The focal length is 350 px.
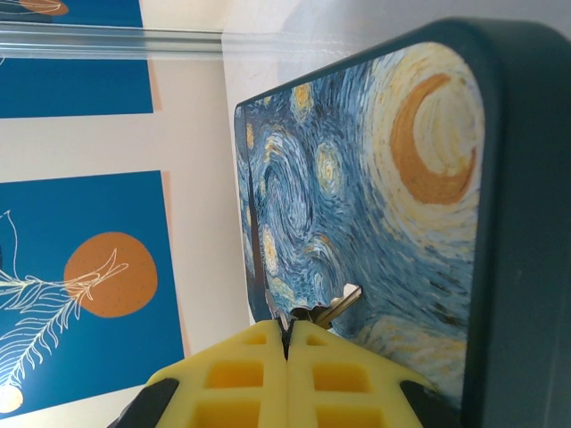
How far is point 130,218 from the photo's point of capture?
25.81 inches

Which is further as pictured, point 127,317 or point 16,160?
point 127,317

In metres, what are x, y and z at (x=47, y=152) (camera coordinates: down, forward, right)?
(-0.107, 0.607, -0.413)

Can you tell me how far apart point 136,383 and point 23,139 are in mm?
494

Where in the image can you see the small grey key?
(337, 307)

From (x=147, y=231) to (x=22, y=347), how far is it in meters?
0.294

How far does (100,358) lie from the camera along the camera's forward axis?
65.8cm

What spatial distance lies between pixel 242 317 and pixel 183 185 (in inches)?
11.63

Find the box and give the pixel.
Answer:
(375, 196)

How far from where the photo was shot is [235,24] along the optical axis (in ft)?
1.618

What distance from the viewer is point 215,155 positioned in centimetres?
69.3

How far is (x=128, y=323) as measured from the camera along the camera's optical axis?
2.189ft

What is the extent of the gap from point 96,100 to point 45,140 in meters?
0.112

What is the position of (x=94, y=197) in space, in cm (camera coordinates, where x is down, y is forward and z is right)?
(-3.0, 63.5, -34.5)

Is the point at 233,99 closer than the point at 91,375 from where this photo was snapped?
Yes

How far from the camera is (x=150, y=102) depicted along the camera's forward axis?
2.134ft

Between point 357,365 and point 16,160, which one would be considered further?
point 16,160

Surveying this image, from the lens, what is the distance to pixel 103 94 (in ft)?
2.051

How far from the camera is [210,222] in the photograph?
0.698 m
